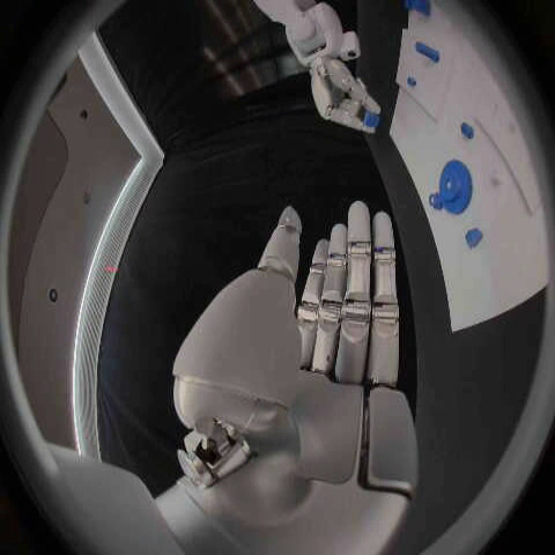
> How far back from the lens is the point at [182, 152]? Measure in cm.
123.7cm.
> What distance separates the point at [355, 140] from the camera? Measure in cm.
73.1cm.
> what is distance of the point at [207, 276] to the camera
Measure in cm.
67.1cm.
> what is distance between the point at [139, 244] and the point at [182, 152]
Measure in cm.
90.8cm.
> From the camera, how far is the point at [337, 130]? Measure in cm.
78.4cm.
> Ranking the point at [346, 168] and the point at [139, 244] by distance from the camera, which comes out farther?
The point at [139, 244].
> Guess how far the point at [311, 171] is from the lens. Measure in cm.
74.9cm.
> How far would I have to move to get from the point at [337, 130] to the point at [346, 168] in a straight line? Measure in cm.
28.1cm.
